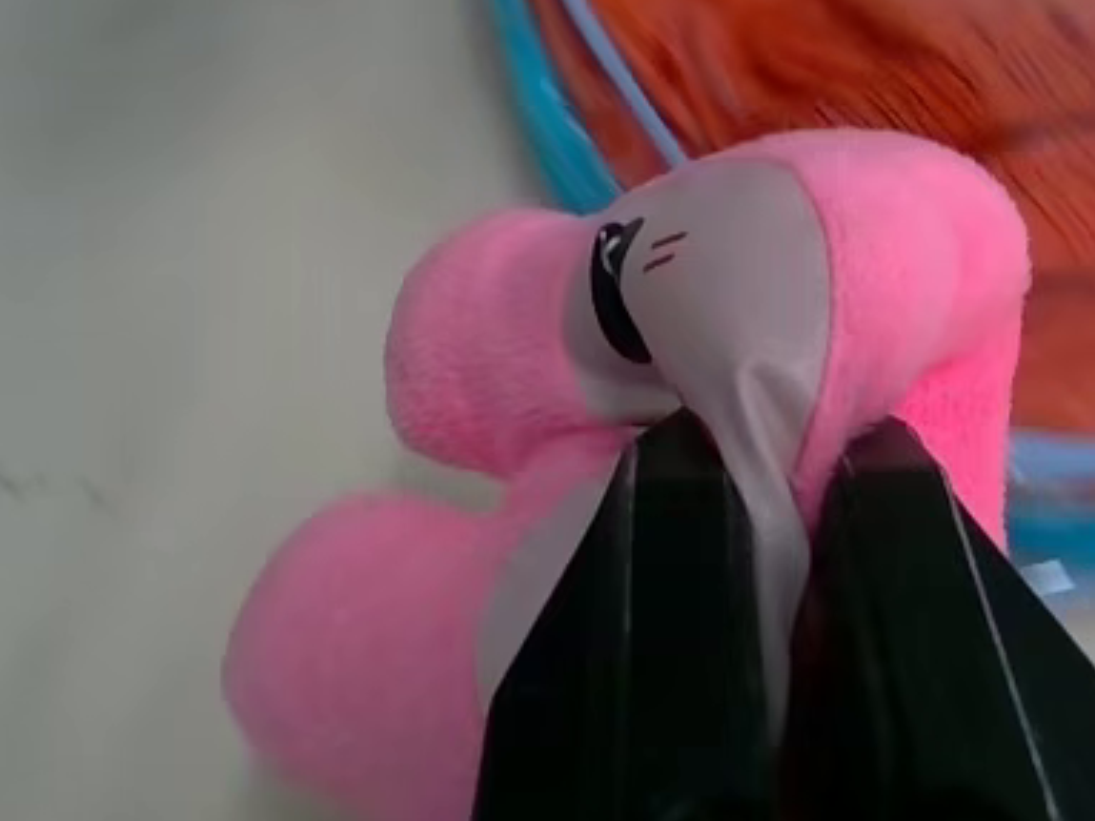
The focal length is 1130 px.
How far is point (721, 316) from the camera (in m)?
0.082
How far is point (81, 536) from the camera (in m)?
0.183
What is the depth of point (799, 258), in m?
0.081
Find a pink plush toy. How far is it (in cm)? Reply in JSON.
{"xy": [801, 290], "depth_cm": 7.9}
